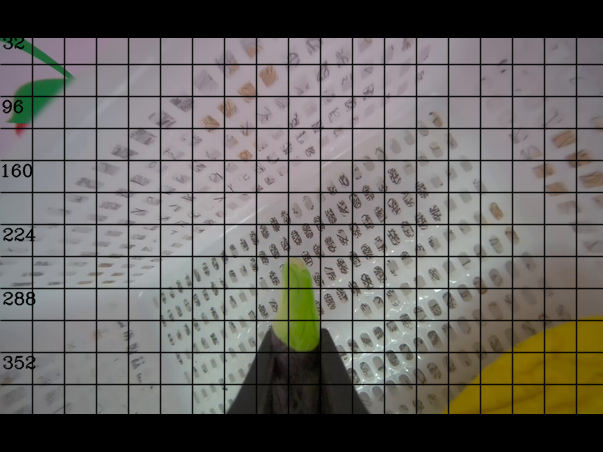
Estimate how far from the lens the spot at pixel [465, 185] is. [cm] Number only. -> 13.7
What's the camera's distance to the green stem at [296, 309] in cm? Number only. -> 8.2
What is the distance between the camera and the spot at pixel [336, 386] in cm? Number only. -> 6.5
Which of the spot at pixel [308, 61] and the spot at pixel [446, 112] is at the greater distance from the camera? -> spot at pixel [446, 112]
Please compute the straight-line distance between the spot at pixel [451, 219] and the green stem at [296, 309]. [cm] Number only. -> 11.9
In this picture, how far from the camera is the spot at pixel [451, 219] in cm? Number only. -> 14.0
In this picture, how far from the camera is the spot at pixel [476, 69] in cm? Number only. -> 12.9
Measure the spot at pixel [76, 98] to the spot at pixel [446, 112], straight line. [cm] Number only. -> 18.1
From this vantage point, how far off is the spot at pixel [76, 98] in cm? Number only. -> 6.8
